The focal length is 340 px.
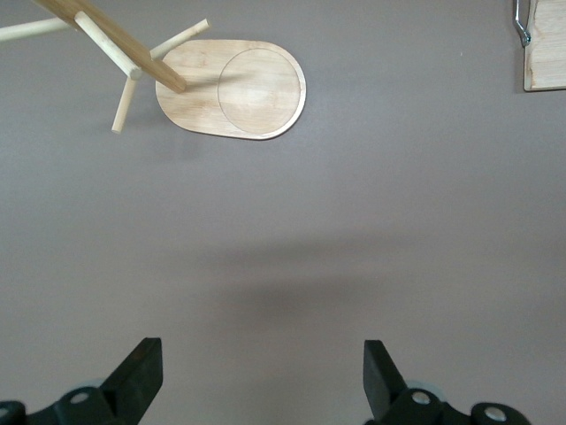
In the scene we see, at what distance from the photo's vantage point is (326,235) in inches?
20.68

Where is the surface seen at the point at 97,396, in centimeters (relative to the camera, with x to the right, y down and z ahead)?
(-5.8, 5.6, 10.6)

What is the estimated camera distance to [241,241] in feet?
1.742

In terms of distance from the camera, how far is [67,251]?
543 millimetres

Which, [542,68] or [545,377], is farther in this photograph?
[545,377]

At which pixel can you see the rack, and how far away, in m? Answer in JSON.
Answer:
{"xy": [233, 89], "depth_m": 0.495}

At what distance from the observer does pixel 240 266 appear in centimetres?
53.7

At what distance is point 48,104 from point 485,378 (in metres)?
0.806

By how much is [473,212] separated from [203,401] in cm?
52.8

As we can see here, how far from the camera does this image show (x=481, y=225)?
1.689ft

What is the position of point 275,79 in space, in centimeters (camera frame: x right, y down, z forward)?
(-1.5, -19.6, 49.0)

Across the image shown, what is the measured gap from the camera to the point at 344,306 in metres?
0.539

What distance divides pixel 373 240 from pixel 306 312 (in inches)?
6.08

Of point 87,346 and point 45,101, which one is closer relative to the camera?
point 45,101

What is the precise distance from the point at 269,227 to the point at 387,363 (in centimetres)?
40.7

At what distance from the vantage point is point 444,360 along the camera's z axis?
0.545 meters

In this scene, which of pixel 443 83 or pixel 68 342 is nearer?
pixel 443 83

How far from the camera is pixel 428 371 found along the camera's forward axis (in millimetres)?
548
